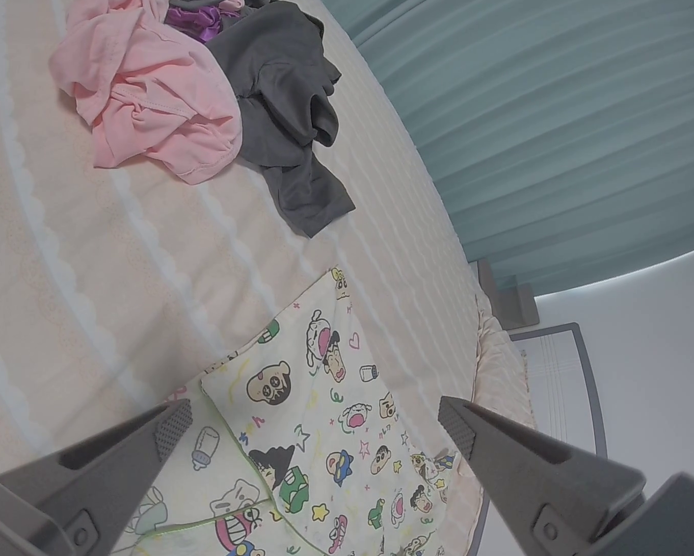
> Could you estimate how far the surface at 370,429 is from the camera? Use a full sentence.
The camera is separated from the surface at 370,429 by 338 mm.
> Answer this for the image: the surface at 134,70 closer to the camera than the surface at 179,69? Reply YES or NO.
YES
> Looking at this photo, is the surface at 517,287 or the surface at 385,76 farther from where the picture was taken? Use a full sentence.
Between the surface at 385,76 and the surface at 517,287, the one that lies farther from the camera is the surface at 517,287.
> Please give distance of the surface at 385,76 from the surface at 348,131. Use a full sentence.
Measured point to point, the surface at 385,76 and the surface at 348,131 are 914 mm apart.
